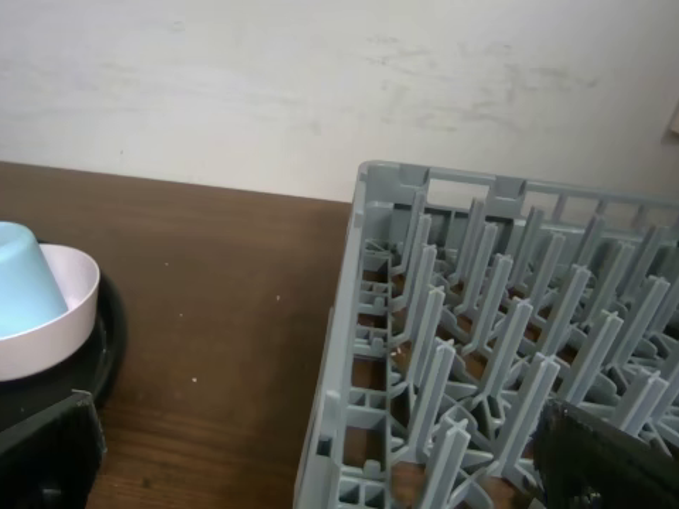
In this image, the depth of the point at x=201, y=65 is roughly 55.1 centimeters.
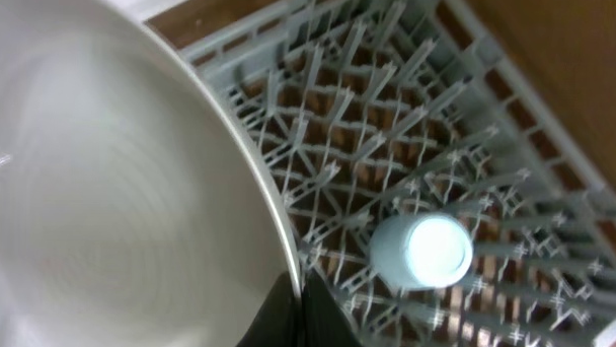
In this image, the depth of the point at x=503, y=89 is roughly 36.5 centimeters.
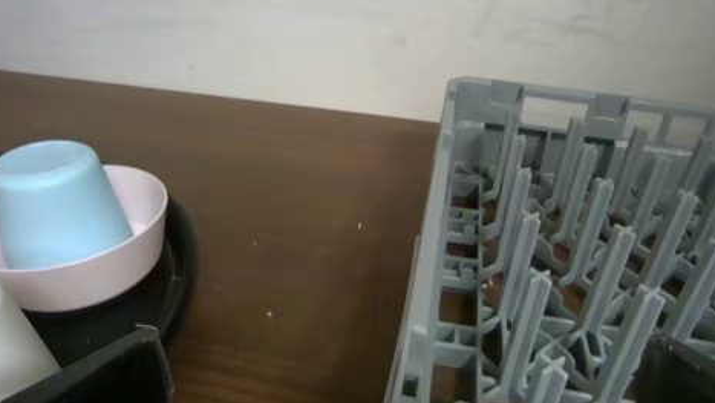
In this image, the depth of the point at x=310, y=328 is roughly 32.9 centimeters.
